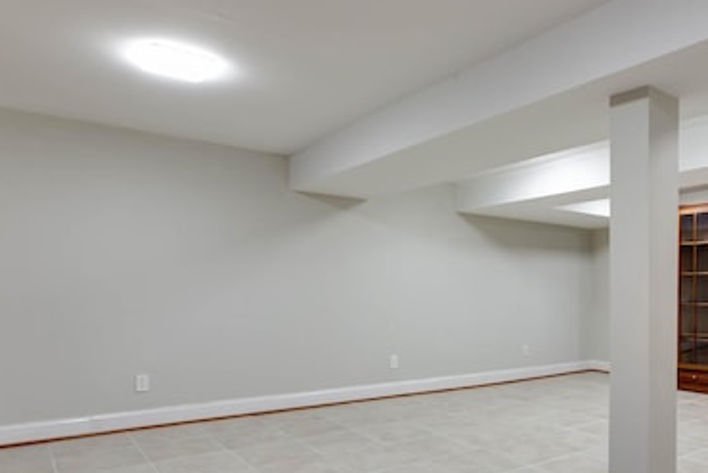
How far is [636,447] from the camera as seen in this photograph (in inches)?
88.8

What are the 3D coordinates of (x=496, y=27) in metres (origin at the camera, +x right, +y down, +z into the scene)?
(0.71, -1.00, 2.69)

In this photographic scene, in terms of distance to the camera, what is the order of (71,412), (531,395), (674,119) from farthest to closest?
(531,395), (71,412), (674,119)

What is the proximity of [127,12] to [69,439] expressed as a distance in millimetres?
3142

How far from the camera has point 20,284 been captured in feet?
14.5

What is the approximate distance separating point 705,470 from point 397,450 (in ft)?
6.68

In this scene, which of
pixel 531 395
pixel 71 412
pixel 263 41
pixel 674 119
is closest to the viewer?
pixel 674 119

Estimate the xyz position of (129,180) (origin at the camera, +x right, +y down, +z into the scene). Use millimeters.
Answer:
(-1730, -410, 4828)

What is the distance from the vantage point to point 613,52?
2322mm

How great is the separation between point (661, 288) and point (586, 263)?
542 cm

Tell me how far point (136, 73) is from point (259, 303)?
2254 mm

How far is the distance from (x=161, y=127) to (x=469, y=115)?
105 inches

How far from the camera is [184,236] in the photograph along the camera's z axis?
497 cm

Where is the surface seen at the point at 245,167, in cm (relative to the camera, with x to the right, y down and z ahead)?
(-92, -59, 529)

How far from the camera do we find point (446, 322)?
6.18 metres

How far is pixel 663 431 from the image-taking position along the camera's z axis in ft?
7.50

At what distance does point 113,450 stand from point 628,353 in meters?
3.51

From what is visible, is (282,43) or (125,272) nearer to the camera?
(282,43)

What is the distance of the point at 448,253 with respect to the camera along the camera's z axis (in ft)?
20.7

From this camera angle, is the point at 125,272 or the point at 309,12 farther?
the point at 125,272

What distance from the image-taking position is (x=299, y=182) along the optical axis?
526 centimetres

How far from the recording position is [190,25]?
9.75ft

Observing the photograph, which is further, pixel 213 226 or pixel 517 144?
pixel 213 226
